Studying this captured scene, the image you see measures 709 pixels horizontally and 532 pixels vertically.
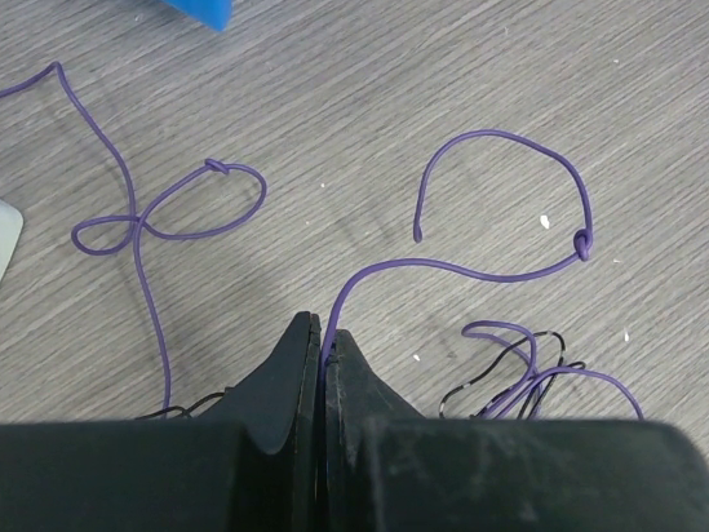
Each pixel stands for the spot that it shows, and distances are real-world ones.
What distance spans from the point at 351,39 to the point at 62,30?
0.112 metres

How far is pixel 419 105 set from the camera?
0.764 ft

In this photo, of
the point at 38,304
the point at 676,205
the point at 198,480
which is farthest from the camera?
the point at 676,205

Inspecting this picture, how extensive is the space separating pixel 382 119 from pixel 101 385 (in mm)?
150

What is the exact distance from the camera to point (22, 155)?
20.1cm

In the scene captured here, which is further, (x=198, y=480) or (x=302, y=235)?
(x=302, y=235)

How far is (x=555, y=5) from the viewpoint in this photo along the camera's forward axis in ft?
0.817

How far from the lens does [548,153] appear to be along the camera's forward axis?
0.243m

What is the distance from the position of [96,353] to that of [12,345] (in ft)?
0.096

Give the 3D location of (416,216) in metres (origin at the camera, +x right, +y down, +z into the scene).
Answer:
(0.025, -0.020, 0.228)

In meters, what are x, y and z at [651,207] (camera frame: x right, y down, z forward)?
(0.132, -0.026, 0.251)

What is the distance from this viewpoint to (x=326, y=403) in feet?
0.304

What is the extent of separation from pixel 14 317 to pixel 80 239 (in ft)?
0.119

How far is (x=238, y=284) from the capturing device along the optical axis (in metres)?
0.213

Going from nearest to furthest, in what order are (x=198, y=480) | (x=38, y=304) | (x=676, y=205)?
(x=198, y=480)
(x=38, y=304)
(x=676, y=205)

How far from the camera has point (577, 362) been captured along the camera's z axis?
239mm

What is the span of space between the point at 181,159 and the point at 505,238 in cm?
13.5

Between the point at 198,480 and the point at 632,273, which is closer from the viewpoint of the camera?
the point at 198,480

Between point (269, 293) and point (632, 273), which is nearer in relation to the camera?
point (269, 293)

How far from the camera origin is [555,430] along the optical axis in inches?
1.38

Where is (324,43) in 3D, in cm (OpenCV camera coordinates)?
(-1.2, -9.1, 22.7)

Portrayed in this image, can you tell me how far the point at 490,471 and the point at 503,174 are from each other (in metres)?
0.218

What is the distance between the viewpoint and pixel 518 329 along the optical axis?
0.770 feet
